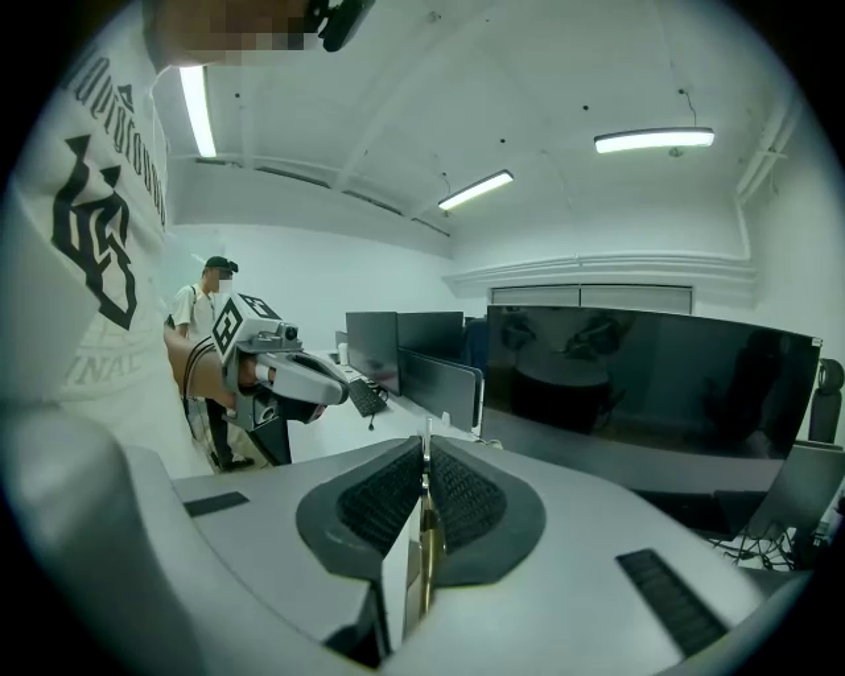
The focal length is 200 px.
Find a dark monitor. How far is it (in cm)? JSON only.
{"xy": [371, 332], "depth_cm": 98.8}
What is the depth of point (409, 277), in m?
3.857
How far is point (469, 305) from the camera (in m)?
4.475
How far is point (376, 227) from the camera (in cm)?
340.4
